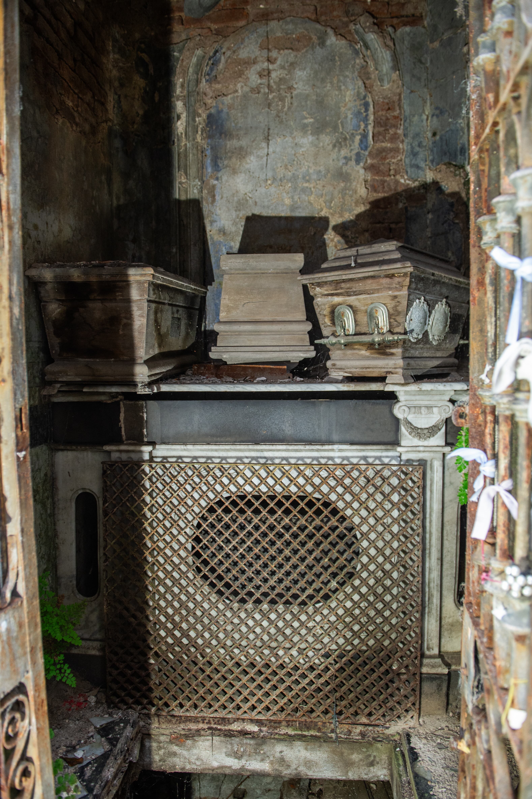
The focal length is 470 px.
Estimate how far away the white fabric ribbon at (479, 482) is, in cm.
157.7
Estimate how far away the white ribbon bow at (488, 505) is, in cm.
149.2
